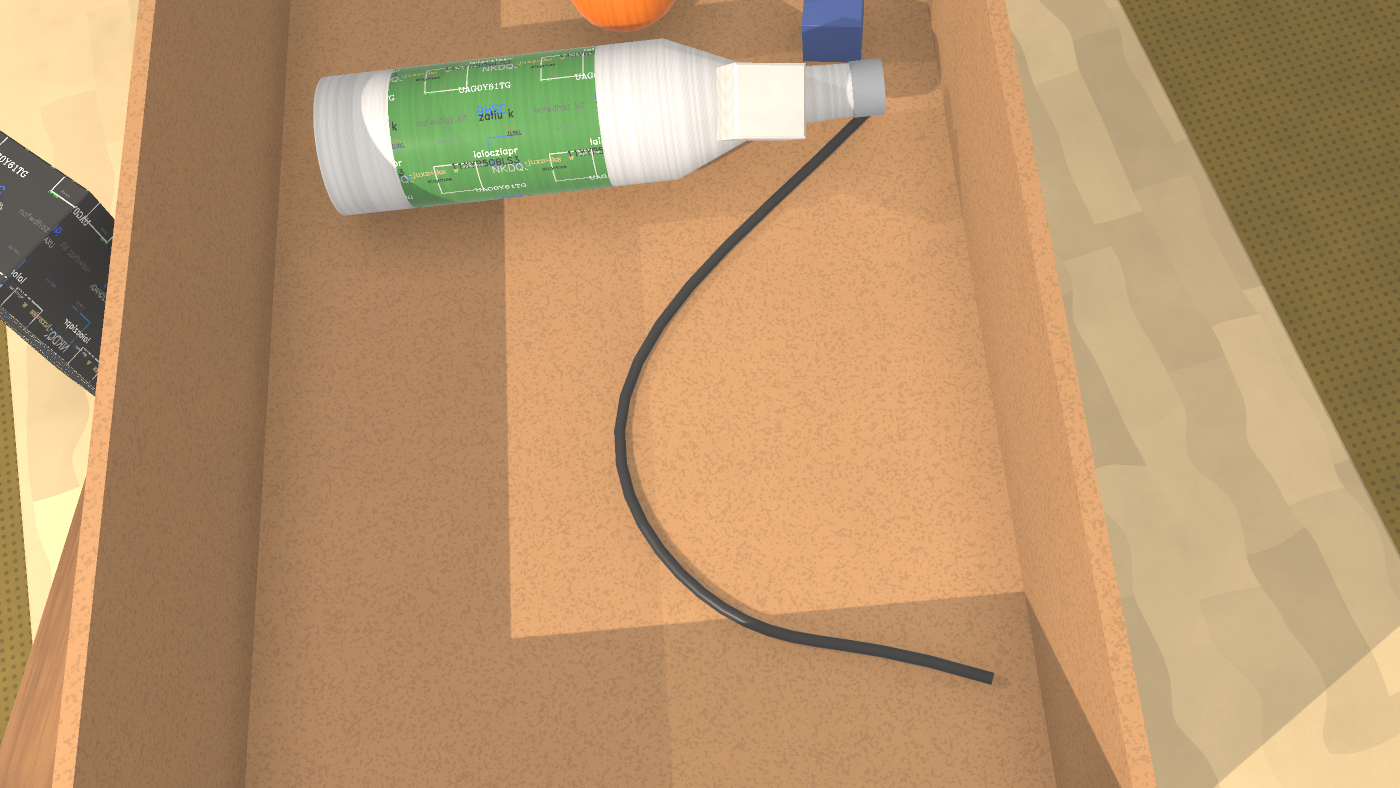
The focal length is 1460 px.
- the bottle located at [541, 123] depth estimate: 30 in.
- camera-to-spot at [68, 570] distance: 30 in.
- the block located at [832, 30] depth estimate: 32 in.
- depth at the spot at [862, 470]: 29 in.
